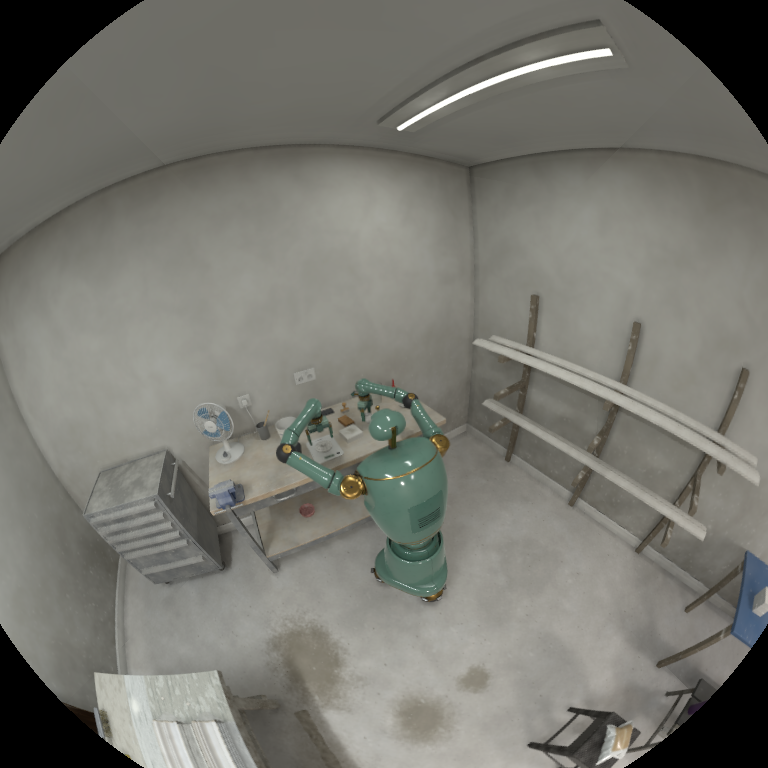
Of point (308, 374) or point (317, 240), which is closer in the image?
point (317, 240)

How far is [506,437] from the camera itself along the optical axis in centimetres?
244.5

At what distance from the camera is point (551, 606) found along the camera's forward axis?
1.124 m

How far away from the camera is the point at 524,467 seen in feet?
7.519

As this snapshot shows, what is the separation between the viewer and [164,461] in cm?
130.1

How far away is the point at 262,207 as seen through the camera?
1236 millimetres

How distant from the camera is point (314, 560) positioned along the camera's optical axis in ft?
5.534

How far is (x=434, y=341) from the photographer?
2257 millimetres

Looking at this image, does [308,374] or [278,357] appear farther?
[308,374]

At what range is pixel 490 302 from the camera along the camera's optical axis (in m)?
2.167

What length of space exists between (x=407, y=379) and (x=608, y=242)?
184.5 cm

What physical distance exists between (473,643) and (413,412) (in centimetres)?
150.4

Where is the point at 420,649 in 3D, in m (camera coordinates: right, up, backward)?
(0.216, -1.570, -1.059)

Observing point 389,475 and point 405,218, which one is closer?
point 389,475

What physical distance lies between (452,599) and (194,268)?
8.361 ft

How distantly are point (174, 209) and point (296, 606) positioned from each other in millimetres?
2549

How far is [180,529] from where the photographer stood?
46.56 inches

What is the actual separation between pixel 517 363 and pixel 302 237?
1890 mm

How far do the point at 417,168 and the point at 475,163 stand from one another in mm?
564

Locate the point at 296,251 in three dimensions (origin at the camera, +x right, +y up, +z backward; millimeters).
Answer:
(-525, 795, -1449)

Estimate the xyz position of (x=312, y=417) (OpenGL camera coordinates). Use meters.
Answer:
(-0.342, -0.160, -1.268)
